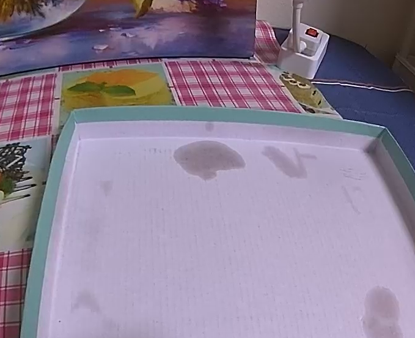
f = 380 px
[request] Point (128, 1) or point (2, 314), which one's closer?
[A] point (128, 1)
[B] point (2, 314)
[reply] B
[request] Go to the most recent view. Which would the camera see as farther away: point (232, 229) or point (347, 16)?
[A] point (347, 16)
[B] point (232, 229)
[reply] A
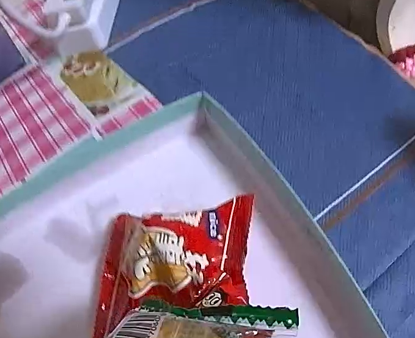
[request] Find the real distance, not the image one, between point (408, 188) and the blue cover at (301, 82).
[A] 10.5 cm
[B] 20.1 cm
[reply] A
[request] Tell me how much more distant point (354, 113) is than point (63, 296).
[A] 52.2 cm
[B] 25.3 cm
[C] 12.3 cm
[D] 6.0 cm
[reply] D
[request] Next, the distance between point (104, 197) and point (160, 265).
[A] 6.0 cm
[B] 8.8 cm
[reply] B
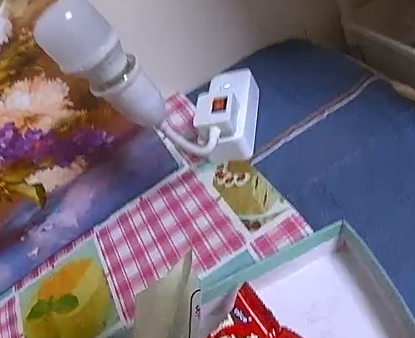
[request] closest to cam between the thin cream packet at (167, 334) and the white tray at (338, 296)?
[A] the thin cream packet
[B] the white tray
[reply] A
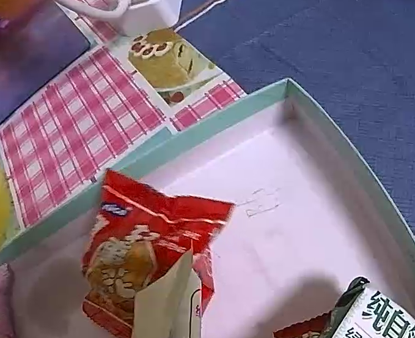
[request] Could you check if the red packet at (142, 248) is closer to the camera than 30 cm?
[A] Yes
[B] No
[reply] A
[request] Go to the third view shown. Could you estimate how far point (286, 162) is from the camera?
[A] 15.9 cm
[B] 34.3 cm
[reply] B
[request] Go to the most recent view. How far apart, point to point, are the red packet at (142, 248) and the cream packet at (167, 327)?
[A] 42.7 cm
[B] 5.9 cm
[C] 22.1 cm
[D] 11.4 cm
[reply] B
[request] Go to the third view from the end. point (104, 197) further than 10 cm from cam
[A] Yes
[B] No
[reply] A
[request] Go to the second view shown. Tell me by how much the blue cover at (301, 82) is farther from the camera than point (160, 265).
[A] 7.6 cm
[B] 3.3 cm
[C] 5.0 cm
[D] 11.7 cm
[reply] D
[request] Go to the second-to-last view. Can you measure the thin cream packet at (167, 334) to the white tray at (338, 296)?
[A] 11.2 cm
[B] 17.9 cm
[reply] B
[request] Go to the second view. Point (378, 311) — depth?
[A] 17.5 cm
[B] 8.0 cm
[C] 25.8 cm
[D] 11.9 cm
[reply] A
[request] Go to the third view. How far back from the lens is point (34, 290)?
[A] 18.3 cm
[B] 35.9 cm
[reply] B
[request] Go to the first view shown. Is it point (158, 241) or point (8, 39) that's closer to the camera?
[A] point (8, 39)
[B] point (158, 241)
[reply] B
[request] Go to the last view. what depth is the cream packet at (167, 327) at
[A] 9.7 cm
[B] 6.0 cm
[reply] A
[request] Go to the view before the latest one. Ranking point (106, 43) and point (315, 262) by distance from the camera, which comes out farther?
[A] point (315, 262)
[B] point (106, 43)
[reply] A
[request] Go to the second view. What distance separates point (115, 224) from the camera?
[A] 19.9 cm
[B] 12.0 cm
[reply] A
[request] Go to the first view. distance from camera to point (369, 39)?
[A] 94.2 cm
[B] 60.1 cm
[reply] B
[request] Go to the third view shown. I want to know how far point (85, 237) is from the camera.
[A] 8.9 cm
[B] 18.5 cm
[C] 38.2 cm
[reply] C
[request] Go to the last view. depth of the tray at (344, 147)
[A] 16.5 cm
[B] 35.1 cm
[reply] A
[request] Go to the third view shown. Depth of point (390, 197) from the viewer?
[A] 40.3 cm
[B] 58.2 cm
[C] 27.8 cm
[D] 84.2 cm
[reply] C
